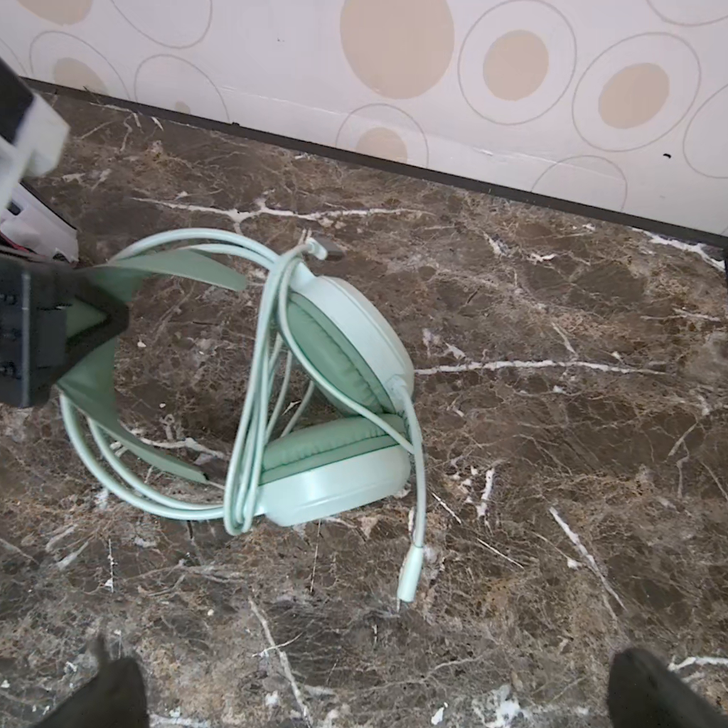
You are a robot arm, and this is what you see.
**Question:** How far does the mint green over-ear headphones @ (298, 475) sit to either side of the jaws?
**Answer:** 0.039 m to the left

**Question:** Give the along-axis distance from the fingertip plane to the mint green over-ear headphones @ (298, 475).
**Answer:** 0.143 m

